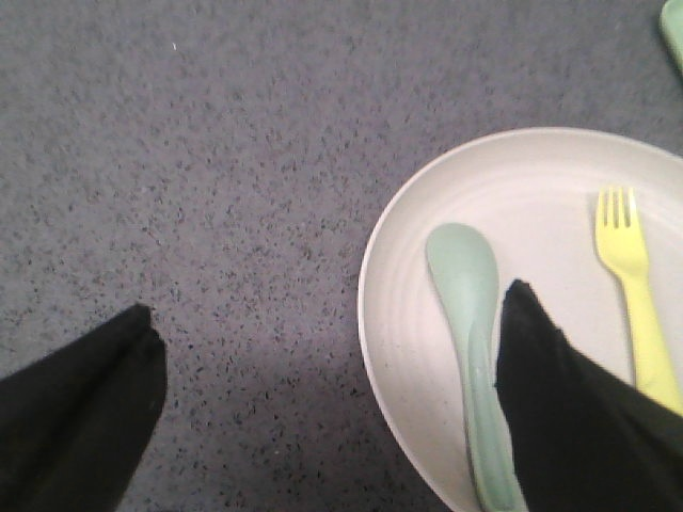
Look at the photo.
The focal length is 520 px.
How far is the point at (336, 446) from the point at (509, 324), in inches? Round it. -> 6
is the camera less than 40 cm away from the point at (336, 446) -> yep
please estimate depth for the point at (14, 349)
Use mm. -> 267
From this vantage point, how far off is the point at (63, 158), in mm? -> 329
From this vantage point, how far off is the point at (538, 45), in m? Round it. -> 0.38
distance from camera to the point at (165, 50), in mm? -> 380
